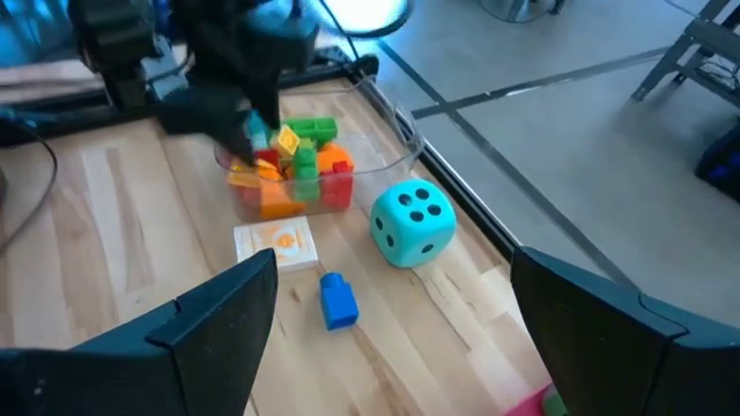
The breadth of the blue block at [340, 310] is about 35 mm.
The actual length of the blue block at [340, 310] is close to 61 mm.
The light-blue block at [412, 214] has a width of 105 mm.
